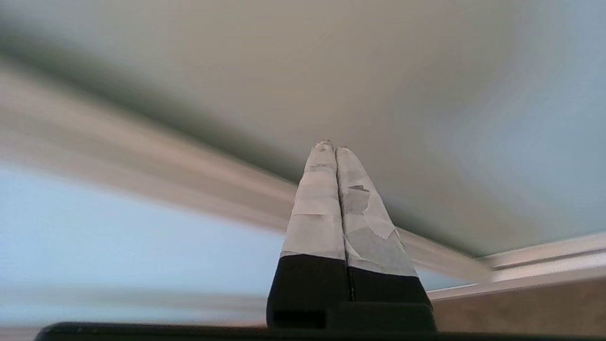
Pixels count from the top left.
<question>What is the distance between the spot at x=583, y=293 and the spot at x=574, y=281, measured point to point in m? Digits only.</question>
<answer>0.021</answer>
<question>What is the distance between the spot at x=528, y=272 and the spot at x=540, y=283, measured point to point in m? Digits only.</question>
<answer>0.076</answer>
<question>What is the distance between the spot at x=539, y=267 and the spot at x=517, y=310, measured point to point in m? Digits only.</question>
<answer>0.137</answer>
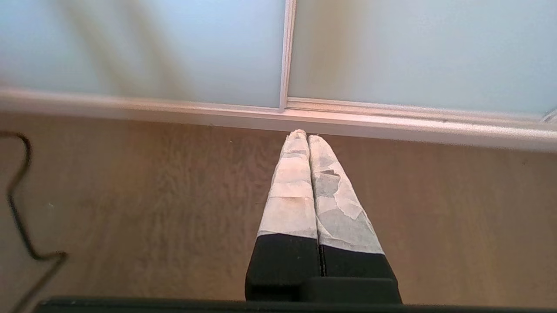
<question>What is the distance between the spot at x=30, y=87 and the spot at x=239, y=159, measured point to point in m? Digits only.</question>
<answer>0.610</answer>
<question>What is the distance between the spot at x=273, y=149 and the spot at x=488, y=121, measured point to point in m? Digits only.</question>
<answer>0.599</answer>
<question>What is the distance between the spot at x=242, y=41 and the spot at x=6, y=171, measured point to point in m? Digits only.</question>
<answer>0.735</answer>
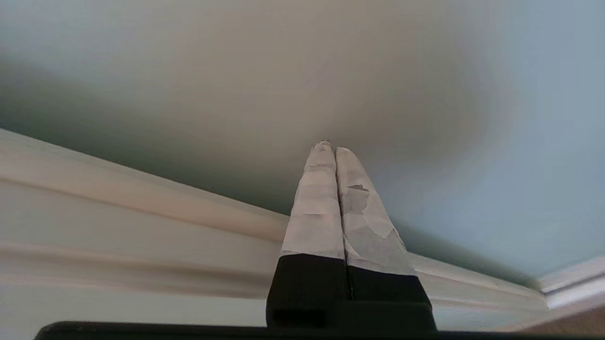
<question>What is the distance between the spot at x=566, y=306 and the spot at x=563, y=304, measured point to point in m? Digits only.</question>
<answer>0.013</answer>
